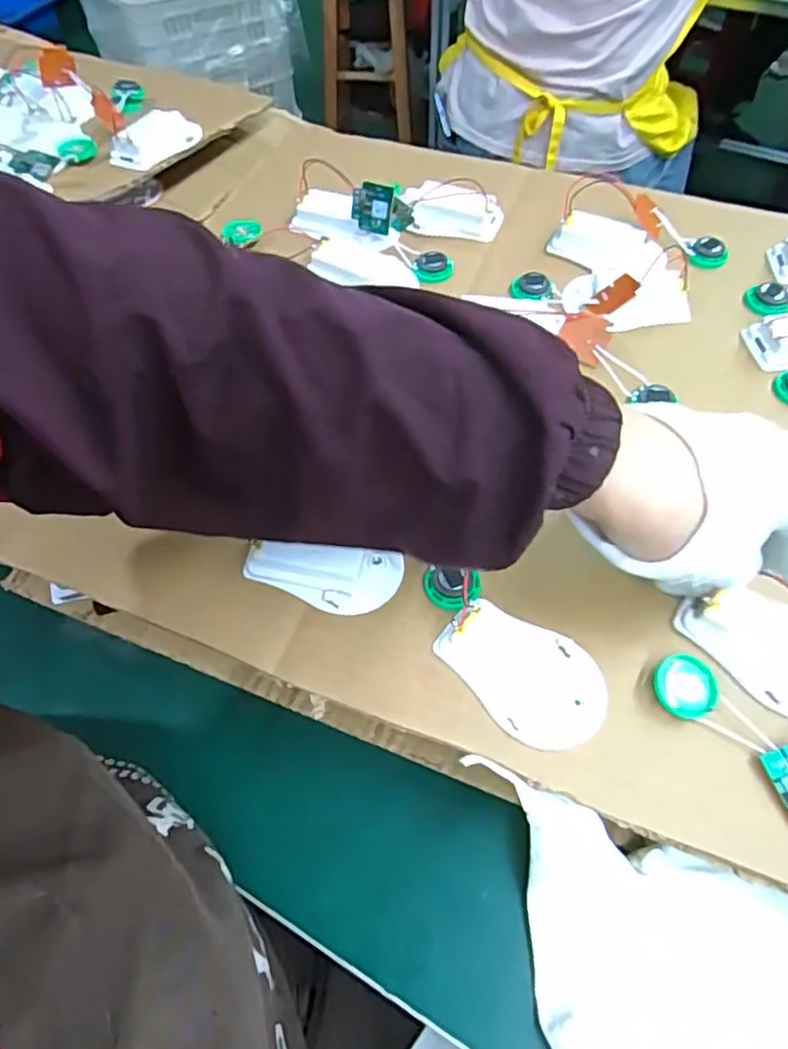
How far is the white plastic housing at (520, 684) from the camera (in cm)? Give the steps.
Opposite edges: (460, 612), (589, 741)
Real size ≈ 8.5 cm
Size in pixels = √((589 - 460)² + (741 - 612)²) = 182 px
Focal length ≈ 650 px
Depth = focal length × real size / size in pixels = 650 × 8.5 / 182 = 30.4 cm
